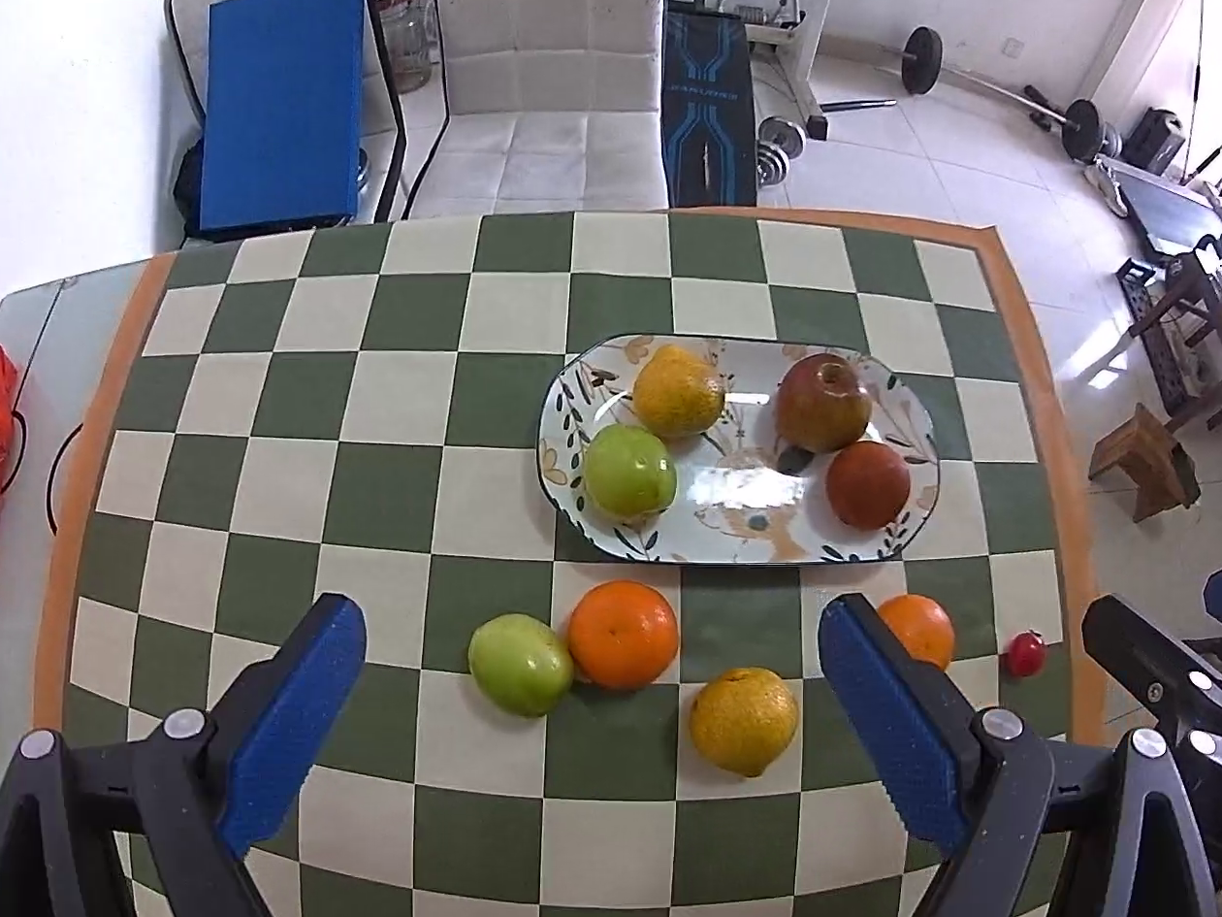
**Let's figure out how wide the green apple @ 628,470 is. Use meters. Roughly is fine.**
Approx. 0.05 m.

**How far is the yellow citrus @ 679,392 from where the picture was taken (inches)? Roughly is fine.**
Approx. 14 in.

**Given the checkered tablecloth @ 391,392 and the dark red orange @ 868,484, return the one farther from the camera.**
The checkered tablecloth.

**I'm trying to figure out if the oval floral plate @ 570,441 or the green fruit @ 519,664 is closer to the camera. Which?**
The green fruit.

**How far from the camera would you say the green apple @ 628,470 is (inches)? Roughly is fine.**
Approx. 13 in.

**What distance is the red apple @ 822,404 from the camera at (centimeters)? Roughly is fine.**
Approx. 34 cm.

